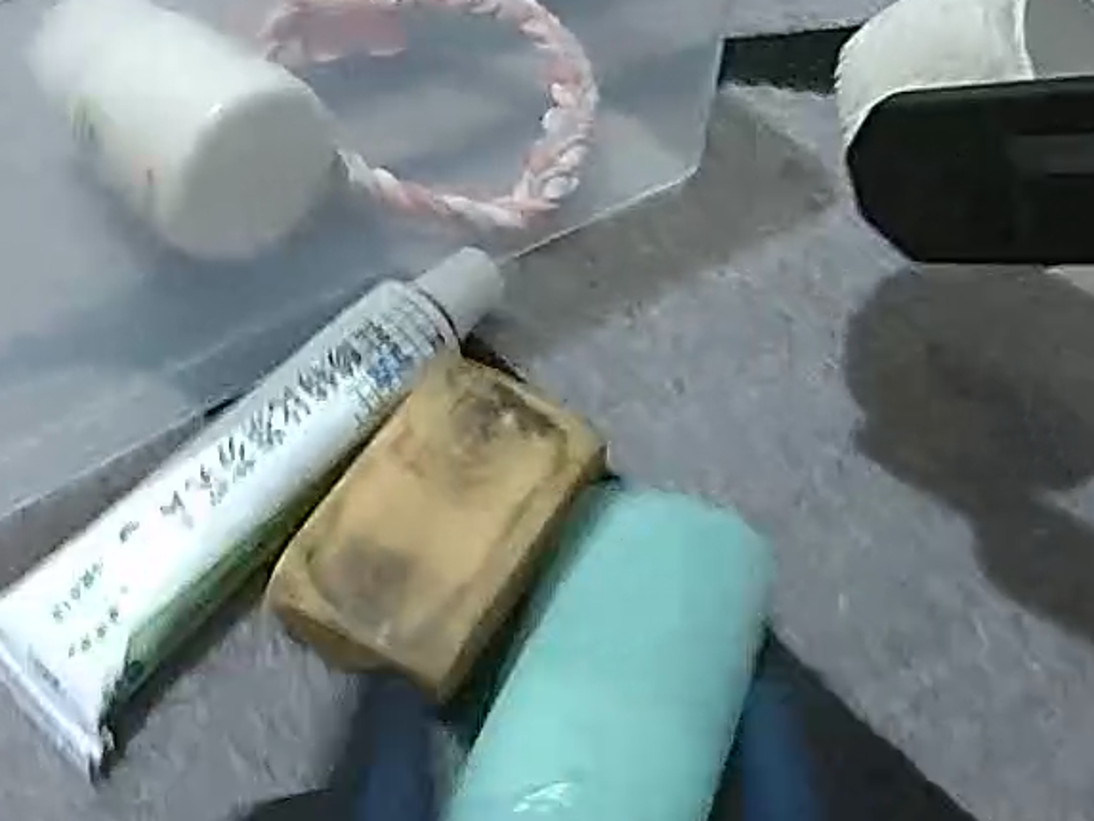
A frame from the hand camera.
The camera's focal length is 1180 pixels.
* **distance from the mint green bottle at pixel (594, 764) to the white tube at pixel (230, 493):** 5.4 cm
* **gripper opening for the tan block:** 2.6 cm
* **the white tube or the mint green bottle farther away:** the white tube
